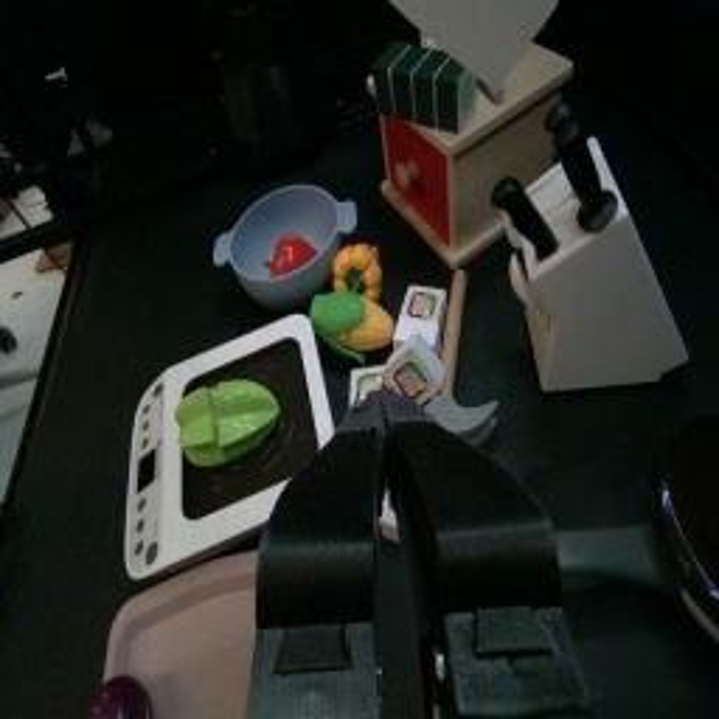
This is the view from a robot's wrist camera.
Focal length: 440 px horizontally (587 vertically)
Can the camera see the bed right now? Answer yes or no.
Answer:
no
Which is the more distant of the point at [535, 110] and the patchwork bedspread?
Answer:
I can't find the patchwork bedspread in this picture.
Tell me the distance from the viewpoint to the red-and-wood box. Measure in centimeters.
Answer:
39.6 cm
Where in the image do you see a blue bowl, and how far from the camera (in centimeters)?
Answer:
[287, 240], 46.7 cm
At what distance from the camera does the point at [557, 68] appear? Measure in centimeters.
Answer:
42.2 cm
